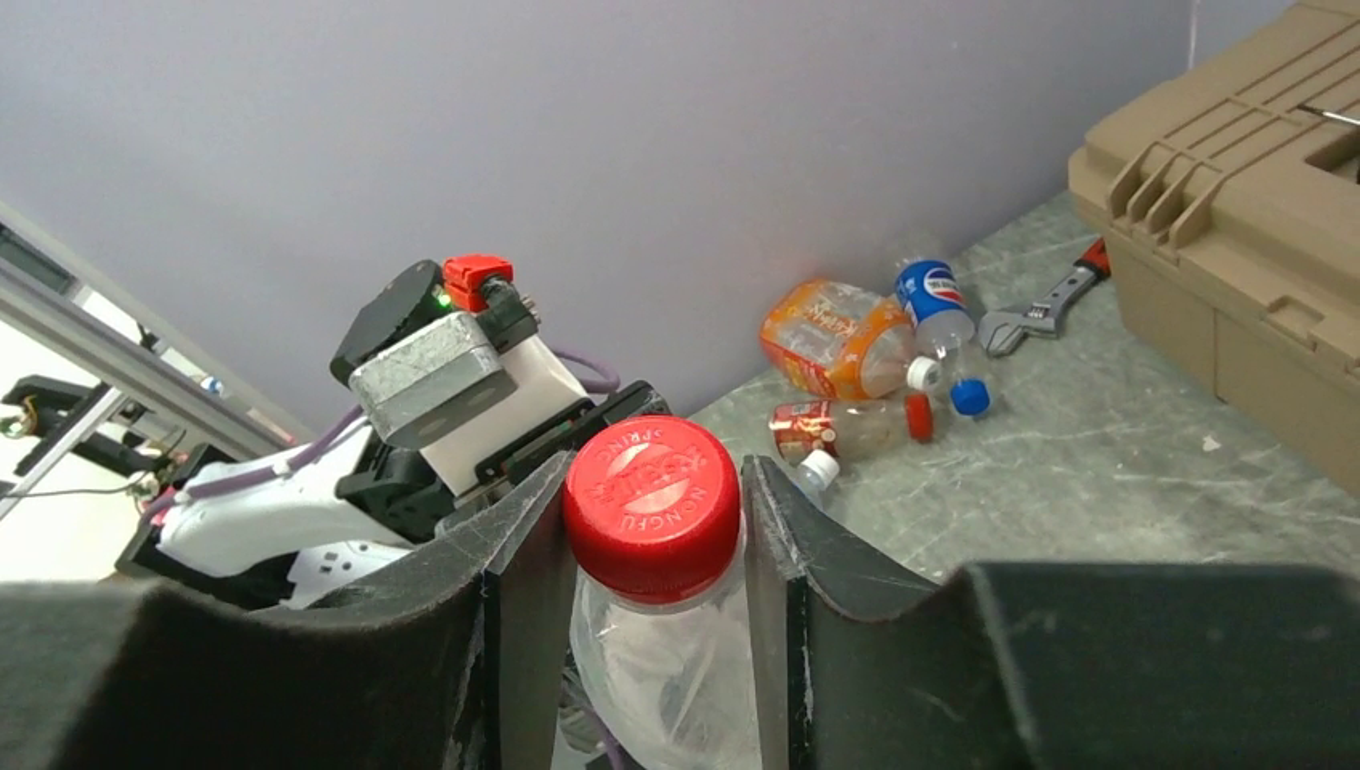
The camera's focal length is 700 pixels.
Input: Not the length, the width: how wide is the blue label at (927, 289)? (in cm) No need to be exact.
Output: 5
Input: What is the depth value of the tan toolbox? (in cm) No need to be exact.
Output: 40
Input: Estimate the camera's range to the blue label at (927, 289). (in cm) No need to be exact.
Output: 67
